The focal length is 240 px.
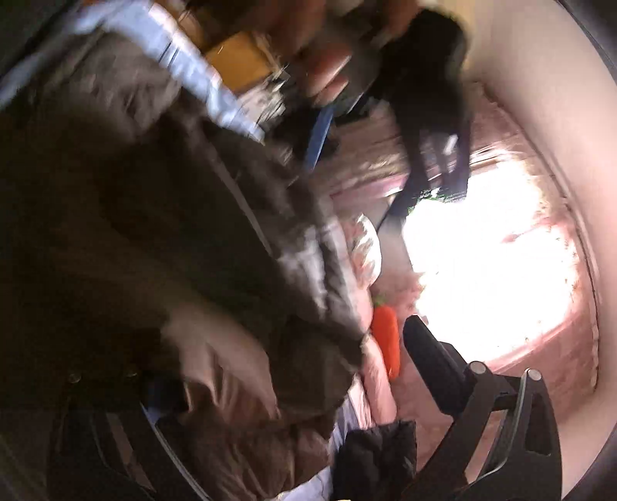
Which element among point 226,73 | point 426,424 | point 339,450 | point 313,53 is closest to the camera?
point 313,53

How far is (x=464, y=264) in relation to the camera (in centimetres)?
133.2

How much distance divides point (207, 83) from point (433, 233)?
1613 millimetres

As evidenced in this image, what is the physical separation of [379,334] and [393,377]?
0.29 meters

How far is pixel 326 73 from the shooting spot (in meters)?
0.07

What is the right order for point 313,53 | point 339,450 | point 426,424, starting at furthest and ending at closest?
point 426,424 → point 339,450 → point 313,53

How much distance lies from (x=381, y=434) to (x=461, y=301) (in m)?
1.13

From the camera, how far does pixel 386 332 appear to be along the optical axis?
1.30 metres

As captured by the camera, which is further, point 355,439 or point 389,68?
point 355,439

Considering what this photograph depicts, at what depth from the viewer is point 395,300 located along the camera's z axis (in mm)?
1454

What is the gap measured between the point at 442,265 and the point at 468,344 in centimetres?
58.0

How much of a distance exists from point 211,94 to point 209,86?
0.03m

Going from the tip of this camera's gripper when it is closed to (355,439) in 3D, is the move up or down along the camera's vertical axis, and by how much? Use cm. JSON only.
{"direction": "down", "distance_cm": 52.0}

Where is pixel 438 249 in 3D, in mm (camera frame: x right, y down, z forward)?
(936, -14, 1474)

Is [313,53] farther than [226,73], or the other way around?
[226,73]

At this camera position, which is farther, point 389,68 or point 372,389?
point 372,389

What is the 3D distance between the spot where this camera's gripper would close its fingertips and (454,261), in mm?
1594

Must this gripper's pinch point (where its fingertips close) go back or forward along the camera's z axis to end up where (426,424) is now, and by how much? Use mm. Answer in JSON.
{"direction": "forward", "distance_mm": 978}

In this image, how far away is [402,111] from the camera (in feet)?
0.30

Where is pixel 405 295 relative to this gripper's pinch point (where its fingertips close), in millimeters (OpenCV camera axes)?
(656, 255, 1308)

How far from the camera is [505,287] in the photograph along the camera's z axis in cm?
116.3

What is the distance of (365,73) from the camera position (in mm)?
73

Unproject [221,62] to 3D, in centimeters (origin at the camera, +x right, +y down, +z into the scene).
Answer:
(-41.8, -93.4, 82.6)

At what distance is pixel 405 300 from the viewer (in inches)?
56.29

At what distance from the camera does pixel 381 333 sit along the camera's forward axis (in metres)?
1.31

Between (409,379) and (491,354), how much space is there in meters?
0.60

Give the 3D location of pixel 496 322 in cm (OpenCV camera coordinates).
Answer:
(127.5, 47.5, 114.1)
